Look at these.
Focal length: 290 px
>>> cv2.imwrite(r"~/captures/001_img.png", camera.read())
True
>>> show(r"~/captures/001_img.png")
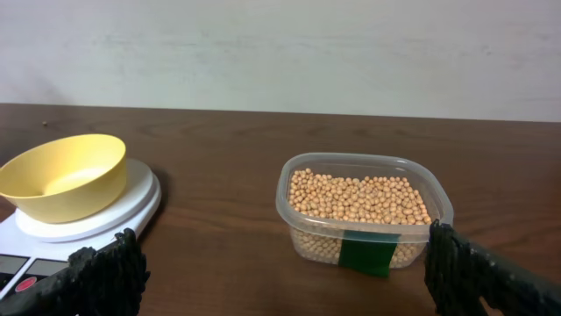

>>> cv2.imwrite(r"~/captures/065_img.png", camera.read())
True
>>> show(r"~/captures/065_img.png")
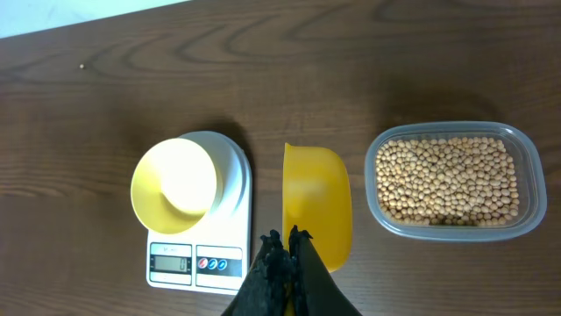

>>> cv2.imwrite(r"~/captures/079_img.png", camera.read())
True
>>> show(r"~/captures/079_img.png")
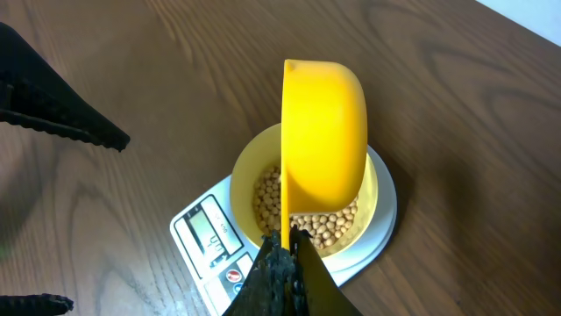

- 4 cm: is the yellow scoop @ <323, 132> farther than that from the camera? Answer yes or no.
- Yes
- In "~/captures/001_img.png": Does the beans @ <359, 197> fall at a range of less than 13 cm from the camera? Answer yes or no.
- No
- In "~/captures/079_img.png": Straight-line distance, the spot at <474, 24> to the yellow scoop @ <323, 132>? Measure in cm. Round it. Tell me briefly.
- Best guess: 39 cm.
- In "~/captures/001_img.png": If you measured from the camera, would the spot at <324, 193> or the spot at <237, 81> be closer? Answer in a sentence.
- The spot at <324, 193> is closer to the camera.
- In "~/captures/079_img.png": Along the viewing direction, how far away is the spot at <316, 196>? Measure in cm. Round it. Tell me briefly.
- Approximately 11 cm.
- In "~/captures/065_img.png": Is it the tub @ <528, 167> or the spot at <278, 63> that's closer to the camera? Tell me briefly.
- the tub @ <528, 167>
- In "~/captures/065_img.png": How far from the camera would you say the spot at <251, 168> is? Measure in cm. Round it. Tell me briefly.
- Estimated at 42 cm.
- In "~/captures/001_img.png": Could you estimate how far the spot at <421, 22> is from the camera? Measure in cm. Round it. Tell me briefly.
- About 51 cm.
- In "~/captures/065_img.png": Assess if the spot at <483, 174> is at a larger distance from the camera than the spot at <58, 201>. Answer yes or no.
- No
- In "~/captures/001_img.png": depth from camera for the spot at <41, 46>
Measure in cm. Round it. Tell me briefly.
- 59 cm or so.
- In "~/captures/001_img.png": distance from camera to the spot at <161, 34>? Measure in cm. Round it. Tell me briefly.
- About 56 cm.
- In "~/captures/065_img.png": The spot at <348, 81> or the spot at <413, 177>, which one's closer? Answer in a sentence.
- That would be the spot at <413, 177>.
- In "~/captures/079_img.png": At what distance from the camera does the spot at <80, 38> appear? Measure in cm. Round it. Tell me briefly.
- Looks like 48 cm.
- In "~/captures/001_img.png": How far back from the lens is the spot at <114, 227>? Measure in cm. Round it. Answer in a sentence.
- The camera is 30 cm from the spot at <114, 227>.
